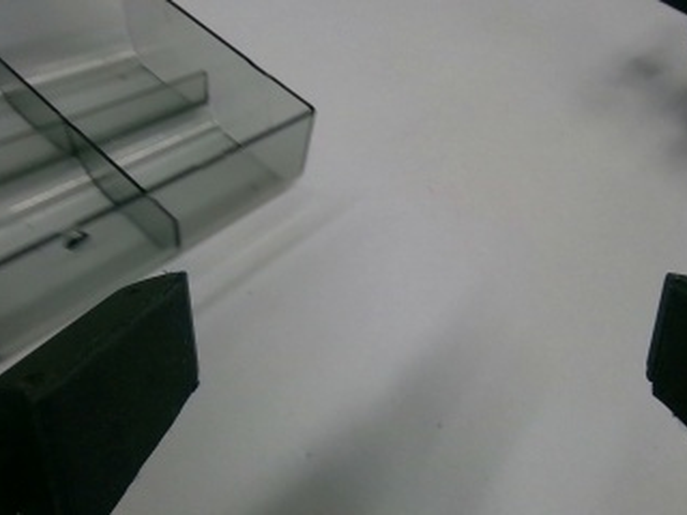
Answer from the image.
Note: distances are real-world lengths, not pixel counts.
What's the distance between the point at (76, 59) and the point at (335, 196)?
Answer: About 13.7 cm.
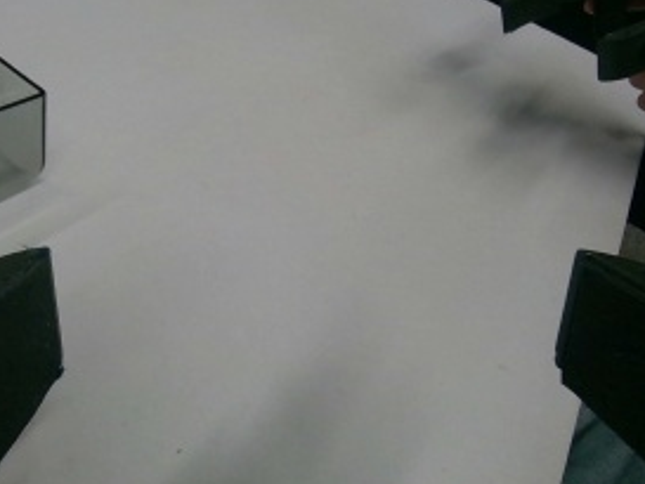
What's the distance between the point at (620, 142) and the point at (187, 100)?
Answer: About 32.7 cm.
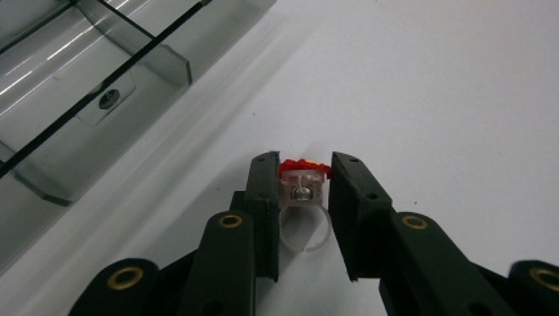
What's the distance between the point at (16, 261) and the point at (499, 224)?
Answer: About 19.6 cm.
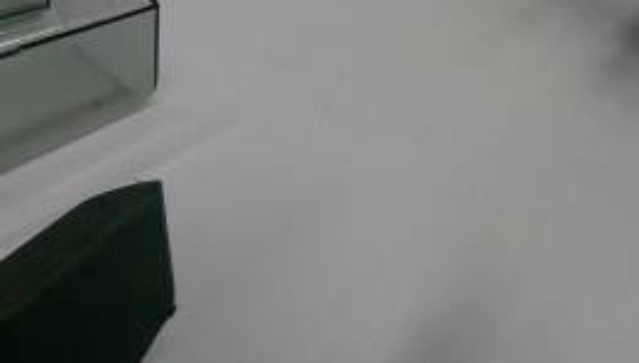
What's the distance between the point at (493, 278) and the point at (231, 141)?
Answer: About 10.6 cm.
